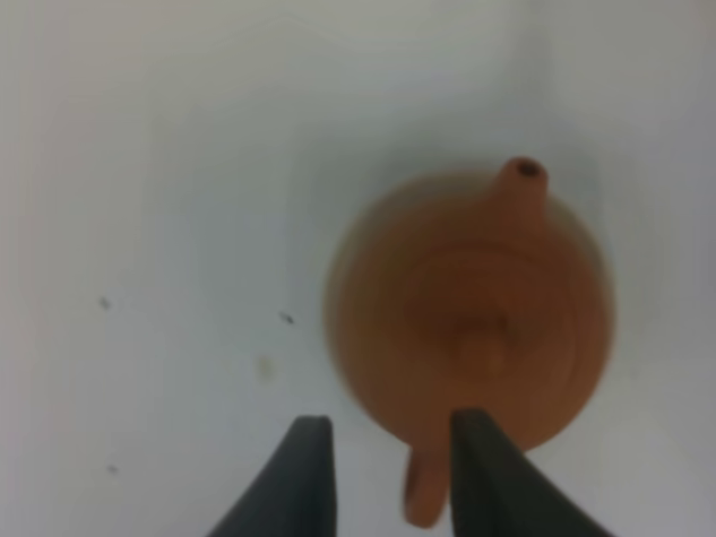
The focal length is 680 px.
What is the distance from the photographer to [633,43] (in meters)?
0.240

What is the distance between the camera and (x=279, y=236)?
0.847 feet

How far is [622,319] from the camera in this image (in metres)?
0.246

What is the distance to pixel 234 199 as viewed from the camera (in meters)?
0.259

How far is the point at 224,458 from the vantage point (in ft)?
0.877

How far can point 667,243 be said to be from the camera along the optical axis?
243 mm

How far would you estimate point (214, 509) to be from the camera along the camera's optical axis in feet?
0.883

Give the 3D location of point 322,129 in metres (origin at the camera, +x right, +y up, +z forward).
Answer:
(-0.013, 0.052, 0.254)

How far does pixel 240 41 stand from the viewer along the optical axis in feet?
0.837

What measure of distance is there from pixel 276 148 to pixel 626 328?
143 millimetres

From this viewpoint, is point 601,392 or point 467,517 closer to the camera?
point 467,517

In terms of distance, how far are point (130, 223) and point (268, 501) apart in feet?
0.653

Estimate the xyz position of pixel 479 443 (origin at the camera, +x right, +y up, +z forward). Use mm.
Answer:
(18, -26, 101)

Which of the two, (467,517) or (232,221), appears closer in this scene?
(467,517)

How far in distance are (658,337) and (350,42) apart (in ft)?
0.504

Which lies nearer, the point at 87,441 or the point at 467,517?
the point at 467,517

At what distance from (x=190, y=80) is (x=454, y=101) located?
0.324 feet

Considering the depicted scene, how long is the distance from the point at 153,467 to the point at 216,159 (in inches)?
4.86

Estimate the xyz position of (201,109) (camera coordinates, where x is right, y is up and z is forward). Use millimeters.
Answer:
(-59, 60, 259)

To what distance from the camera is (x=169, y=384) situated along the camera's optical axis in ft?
0.878

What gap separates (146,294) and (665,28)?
0.212 metres
